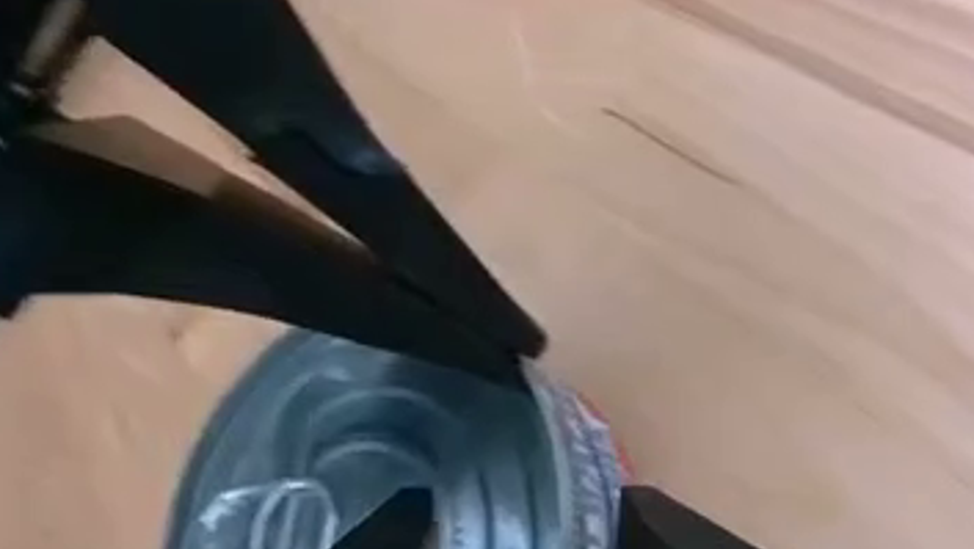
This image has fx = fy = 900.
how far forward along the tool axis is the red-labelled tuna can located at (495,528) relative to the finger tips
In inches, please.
0.6 in
